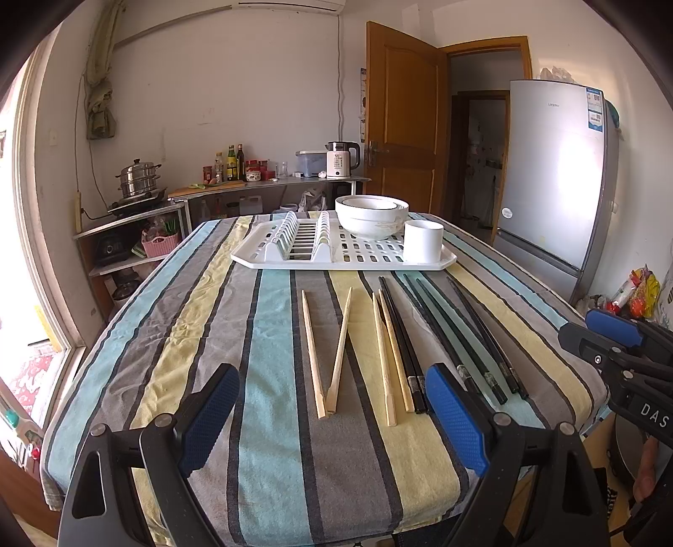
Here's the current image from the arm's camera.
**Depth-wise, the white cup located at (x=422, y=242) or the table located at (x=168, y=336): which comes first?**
The table.

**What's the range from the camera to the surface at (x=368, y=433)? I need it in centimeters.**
About 17.1 cm.

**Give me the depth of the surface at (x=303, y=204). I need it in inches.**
About 67.9 in.

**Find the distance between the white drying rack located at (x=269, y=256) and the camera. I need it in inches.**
About 15.8 in.

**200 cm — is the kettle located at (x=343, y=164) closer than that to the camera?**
Yes.

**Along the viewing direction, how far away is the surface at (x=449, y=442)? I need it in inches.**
About 6.2 in.

